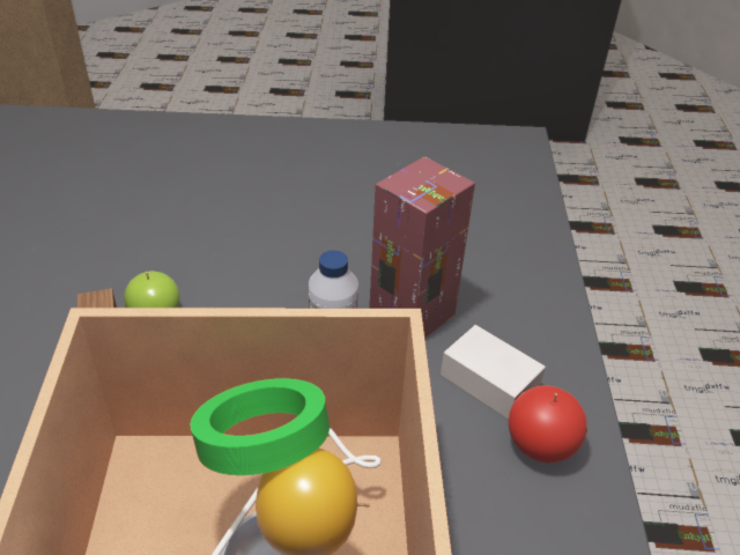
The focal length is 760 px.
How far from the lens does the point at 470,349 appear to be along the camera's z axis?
0.81m

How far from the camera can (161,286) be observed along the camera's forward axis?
837 millimetres

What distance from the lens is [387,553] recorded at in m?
0.67

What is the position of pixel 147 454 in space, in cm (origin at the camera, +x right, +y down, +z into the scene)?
(-21.6, 17.3, 73.0)

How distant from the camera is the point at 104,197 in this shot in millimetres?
1047

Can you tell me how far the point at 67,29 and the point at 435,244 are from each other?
2.35 m

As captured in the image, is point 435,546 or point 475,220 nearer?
point 435,546

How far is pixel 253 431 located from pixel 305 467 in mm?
209

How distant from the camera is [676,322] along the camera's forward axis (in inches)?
88.02

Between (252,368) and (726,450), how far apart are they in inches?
62.84

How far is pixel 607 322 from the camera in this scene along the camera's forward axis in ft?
7.30

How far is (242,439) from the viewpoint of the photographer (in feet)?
1.79

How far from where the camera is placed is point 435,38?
2.70 m

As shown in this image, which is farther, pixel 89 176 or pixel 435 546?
pixel 89 176

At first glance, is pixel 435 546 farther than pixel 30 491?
No

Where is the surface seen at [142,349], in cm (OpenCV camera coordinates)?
(-20.1, 6.4, 66.4)

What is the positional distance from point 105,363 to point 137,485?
0.402ft
